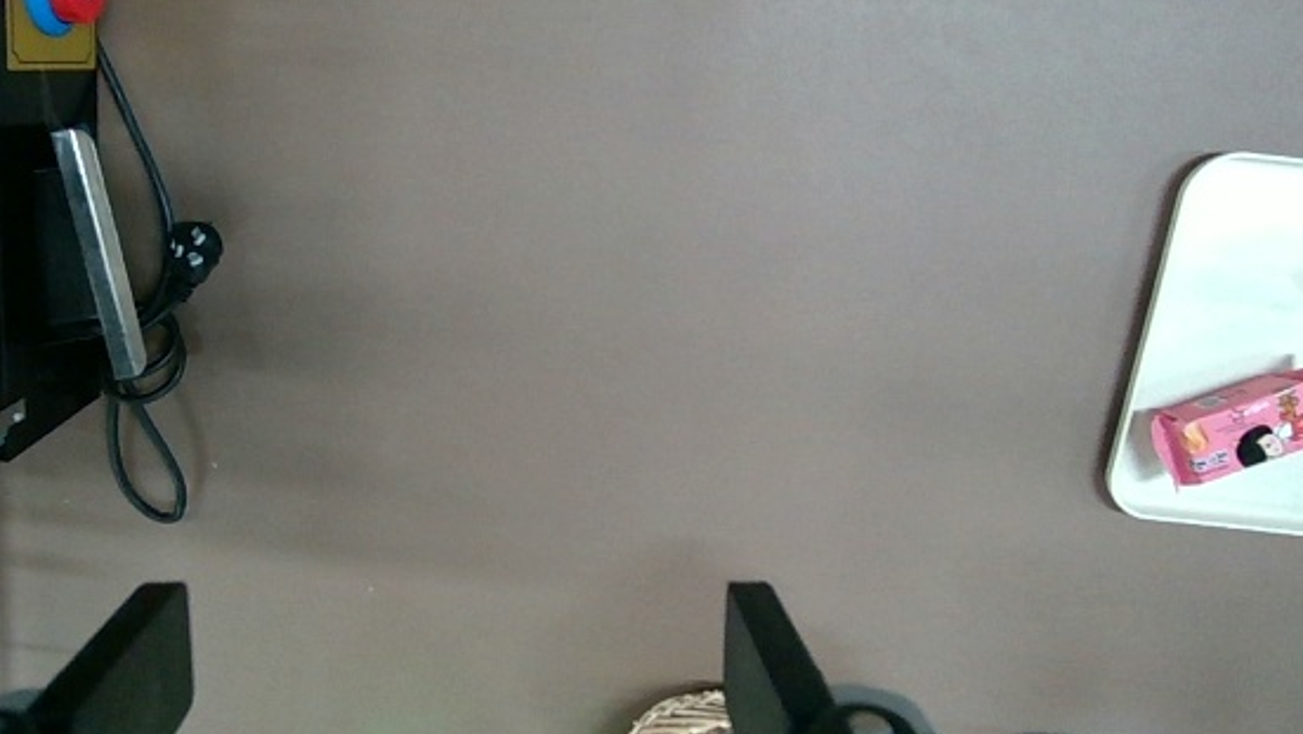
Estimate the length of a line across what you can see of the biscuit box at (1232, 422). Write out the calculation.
Real size: about 5.0 cm
Edge pixels: (1222, 390), (1247, 466)
Size in pixels = sqrt((1247 - 1222)^2 + (466 - 390)^2) = 80 px
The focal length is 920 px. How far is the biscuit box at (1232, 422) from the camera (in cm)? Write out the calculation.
Depth = focal length * real size / size in pixels = 920 * 5.0 / 80 = 57.5 cm
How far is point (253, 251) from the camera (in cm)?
62.3
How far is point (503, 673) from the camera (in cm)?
68.4
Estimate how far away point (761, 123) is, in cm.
59.2
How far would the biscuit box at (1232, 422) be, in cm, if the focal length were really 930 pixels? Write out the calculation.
Depth = focal length * real size / size in pixels = 930 * 5.0 / 80 = 58.1 cm
